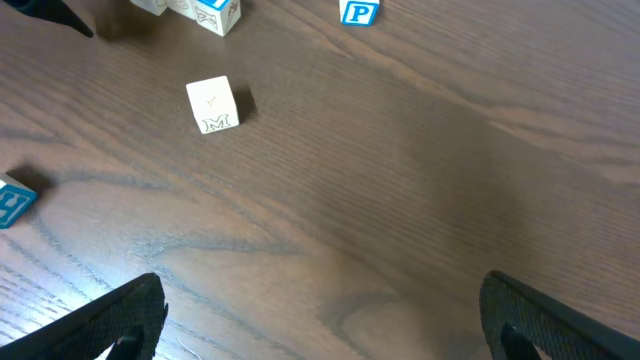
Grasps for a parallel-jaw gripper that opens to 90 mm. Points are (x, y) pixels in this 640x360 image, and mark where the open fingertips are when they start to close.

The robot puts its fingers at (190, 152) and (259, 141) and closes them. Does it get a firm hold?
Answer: No

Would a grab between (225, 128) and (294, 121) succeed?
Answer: No

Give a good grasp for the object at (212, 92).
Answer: [[182, 118], [248, 104]]

